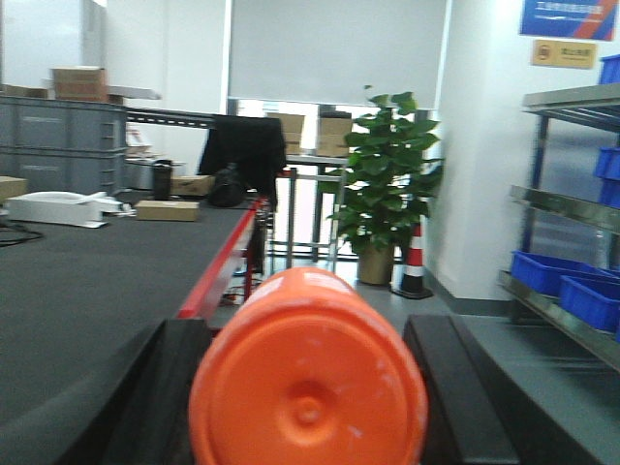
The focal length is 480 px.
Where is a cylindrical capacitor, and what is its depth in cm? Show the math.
Position in the image: (308, 388)
Edge pixels: (199, 365), (417, 365)
Apparent size = 417 − 199 = 218 px
Physical size ≈ 4.1 cm
Distance from the camera = focal length × physical size ÷ apparent size = 480 × 4.1 ÷ 218 = 9.0 cm
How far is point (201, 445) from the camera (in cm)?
8.8
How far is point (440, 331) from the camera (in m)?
0.104
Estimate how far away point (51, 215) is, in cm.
144.3
